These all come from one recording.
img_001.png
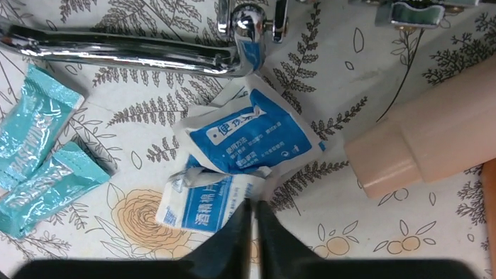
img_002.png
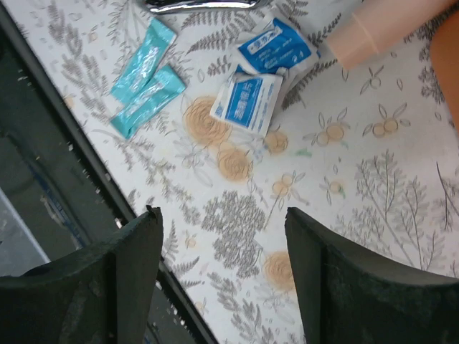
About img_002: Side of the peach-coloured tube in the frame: right.
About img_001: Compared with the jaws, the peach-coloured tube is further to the right in the image.
